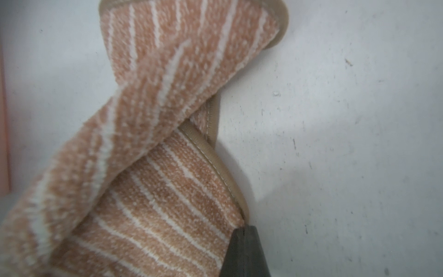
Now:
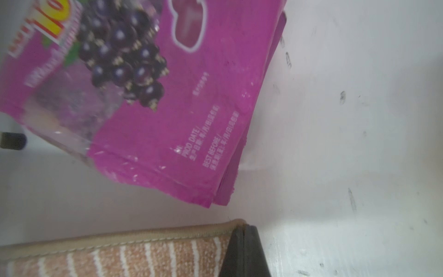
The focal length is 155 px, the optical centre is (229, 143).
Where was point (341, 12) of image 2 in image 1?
out of view
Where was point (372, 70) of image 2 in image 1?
out of view
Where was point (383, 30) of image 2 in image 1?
out of view
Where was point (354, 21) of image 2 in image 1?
out of view
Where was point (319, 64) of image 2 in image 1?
out of view
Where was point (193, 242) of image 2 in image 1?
out of view
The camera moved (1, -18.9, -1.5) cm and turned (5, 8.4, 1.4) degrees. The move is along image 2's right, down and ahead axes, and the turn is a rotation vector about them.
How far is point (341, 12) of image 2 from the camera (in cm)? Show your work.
Same point in image 1: out of view, so can't triangulate
Depth ≈ 13.5 cm
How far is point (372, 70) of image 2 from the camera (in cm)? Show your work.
Same point in image 1: out of view, so can't triangulate
Depth ≈ 12.8 cm
